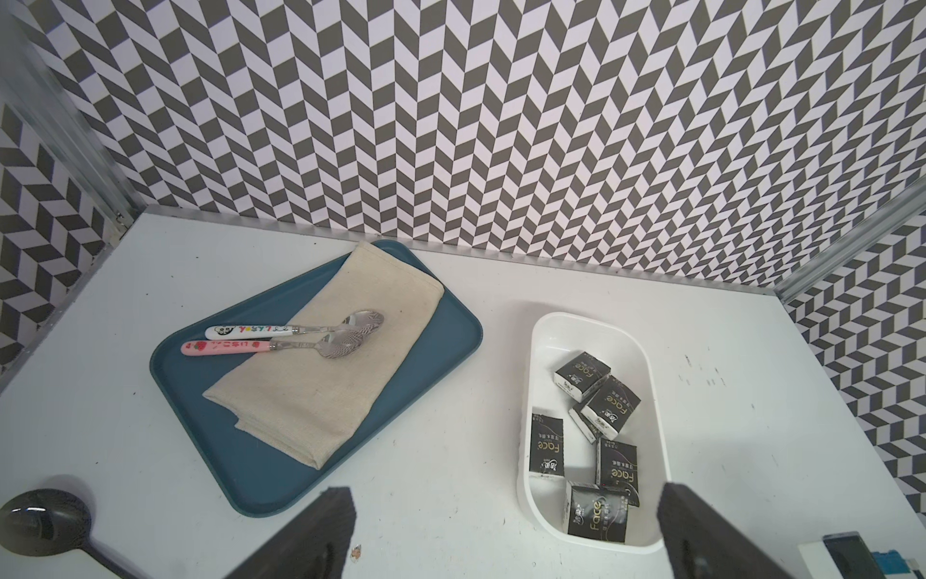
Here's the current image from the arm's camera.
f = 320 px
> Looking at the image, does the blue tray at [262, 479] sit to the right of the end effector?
Nope
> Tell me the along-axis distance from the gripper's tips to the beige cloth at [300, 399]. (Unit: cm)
20.9
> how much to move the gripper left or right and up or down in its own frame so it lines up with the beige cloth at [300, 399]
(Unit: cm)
19.7 left, then 16.4 down
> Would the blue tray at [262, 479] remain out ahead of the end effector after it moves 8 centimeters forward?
Yep
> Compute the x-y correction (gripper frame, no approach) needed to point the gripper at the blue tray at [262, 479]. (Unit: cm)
21.5 left, then 20.4 down
